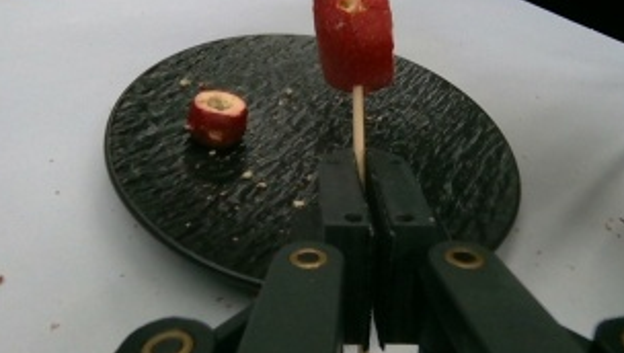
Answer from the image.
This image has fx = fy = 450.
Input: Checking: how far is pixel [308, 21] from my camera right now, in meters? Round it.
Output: 0.38 meters
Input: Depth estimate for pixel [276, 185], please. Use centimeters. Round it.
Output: 21 centimeters
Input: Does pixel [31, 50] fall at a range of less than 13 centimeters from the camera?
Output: No
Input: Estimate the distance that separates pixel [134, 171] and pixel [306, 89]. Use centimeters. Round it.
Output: 13 centimeters
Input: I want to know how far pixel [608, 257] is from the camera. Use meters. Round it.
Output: 0.22 meters
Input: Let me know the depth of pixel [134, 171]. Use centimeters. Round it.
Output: 19 centimeters
